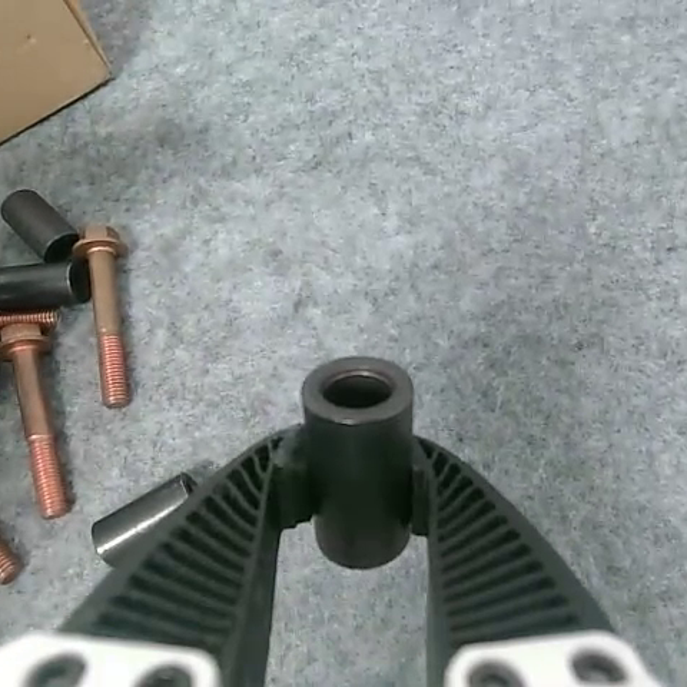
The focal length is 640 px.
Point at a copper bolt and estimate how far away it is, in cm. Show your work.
Position in the image: (102, 244)
Edges: (98, 225), (103, 402)
Size in the image = √((103 - 98)² + (402 - 225)²) = 177 px
Real size ≈ 7.2 cm
Depth = focal length × real size / size in the image = 640 × 7.2 / 177 = 26.0 cm
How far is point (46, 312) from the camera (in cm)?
25.8
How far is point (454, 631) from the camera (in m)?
0.084
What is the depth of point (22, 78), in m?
0.277
